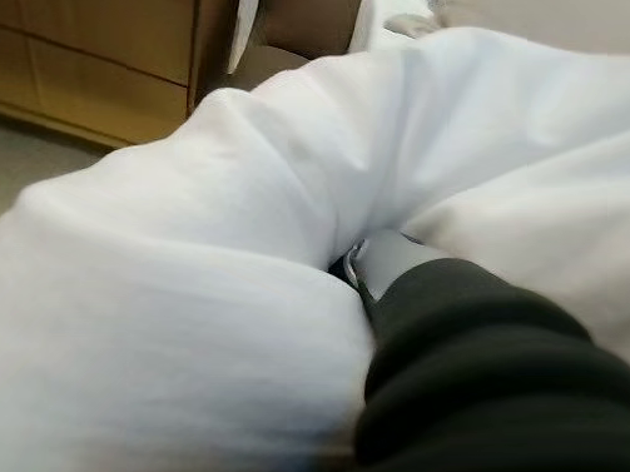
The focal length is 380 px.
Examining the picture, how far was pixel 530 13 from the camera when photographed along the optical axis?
507 millimetres

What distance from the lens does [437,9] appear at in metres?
0.50

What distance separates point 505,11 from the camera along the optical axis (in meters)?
0.50

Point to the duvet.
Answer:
(175,287)

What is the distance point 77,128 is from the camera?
67.8cm
